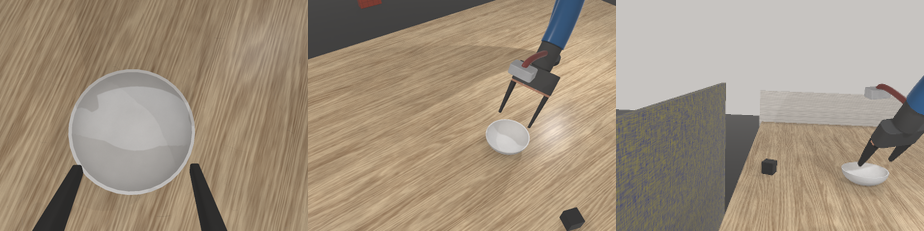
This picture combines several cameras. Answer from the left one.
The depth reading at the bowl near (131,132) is 215 millimeters.
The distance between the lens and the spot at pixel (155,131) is 217 millimeters.
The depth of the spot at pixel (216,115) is 230 millimeters.
